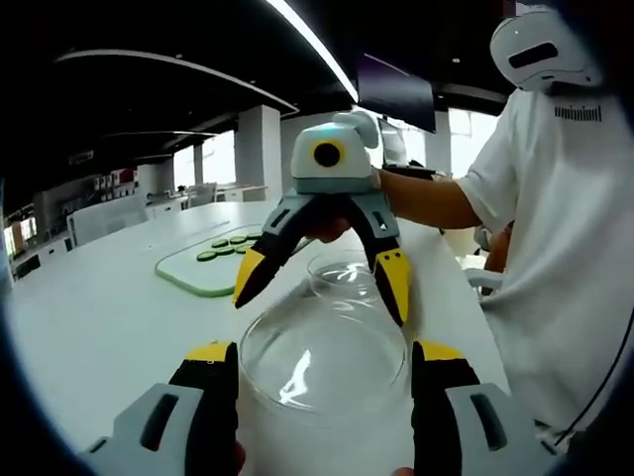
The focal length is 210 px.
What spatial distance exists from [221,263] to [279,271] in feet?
0.295

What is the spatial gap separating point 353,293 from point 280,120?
6074 millimetres

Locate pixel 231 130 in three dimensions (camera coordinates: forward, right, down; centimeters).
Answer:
(493.6, -261.1, -315.9)

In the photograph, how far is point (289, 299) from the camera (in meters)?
0.200

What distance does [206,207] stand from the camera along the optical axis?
1.007 m

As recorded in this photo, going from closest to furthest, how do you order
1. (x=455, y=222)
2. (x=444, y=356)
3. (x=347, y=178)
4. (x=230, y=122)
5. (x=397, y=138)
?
(x=444, y=356), (x=347, y=178), (x=455, y=222), (x=397, y=138), (x=230, y=122)

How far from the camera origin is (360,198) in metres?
0.195

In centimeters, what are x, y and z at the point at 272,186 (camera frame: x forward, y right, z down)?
(457.0, -114.5, -124.6)

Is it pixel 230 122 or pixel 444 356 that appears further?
pixel 230 122

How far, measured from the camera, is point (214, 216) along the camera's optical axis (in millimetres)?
699

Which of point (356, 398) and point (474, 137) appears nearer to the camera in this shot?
point (356, 398)

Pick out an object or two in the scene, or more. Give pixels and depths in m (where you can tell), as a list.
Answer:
- cucumber slices (224,244): 0.348 m
- clear glass lid (297,372)
- table (99,327)
- green cutting board (189,278): 0.226 m

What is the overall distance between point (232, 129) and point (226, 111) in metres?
1.100

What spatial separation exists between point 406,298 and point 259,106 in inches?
197.20

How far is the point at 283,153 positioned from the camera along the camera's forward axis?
524.4 centimetres

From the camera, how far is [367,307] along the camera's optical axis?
0.184 m

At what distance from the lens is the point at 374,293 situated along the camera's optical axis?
20.8cm

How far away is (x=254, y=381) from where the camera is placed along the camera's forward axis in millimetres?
106
